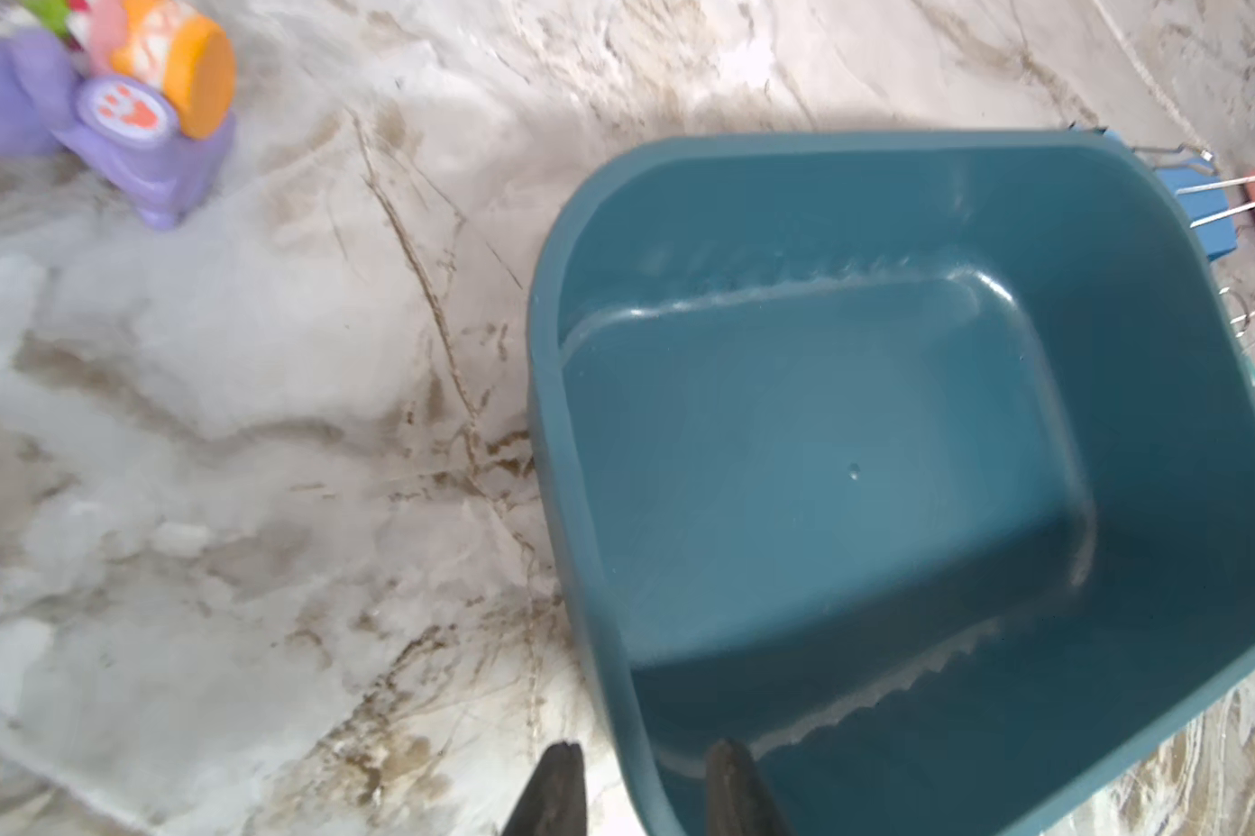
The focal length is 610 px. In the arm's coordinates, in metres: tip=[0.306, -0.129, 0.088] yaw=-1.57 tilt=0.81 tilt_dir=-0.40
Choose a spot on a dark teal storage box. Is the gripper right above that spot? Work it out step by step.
Dark teal storage box: at (914, 483)
Where the gripper would land: (620, 747)
Gap right in the image: about 0.135 m
Gap up in the image: about 0.062 m
Image right, in the arm's axes = (cos(yaw), sin(yaw)) = (cos(-1.57), sin(-1.57)) = (0.001, -1.000)
Image up, in the arm's axes = (-sin(yaw), cos(yaw)) = (1.000, 0.001)
Move = gap right * image right + gap up * image up = 0.135 * (0.001, -1.000) + 0.062 * (1.000, 0.001) = (0.062, -0.135) m
Goal = tip + move = (0.306, -0.129) + (0.062, -0.135) = (0.368, -0.264) m
Length of the move = sqrt(0.062^2 + (-0.135)^2) = 0.149 m
Lined up (within 0.02 m)? 0.149 >= 0.02, so no
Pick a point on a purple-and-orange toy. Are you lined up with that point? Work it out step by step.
Purple-and-orange toy: at (96, 70)
Where the gripper would land: (620, 747)
Gap right in the image: about -0.106 m
Gap up in the image: about 0.123 m
Image right, in the arm's axes = (cos(yaw), sin(yaw)) = (cos(-1.57), sin(-1.57)) = (0.001, -1.000)
Image up, in the arm's axes = (-sin(yaw), cos(yaw)) = (1.000, 0.001)
Move = gap right * image right + gap up * image up = -0.106 * (0.001, -1.000) + 0.123 * (1.000, 0.001) = (0.123, 0.106) m
Goal = tip + move = (0.306, -0.129) + (0.123, 0.106) = (0.429, -0.023) m
Length of the move = sqrt(0.123^2 + 0.106^2) = 0.162 m
Lined up (within 0.02 m)? 0.162 >= 0.02, so no
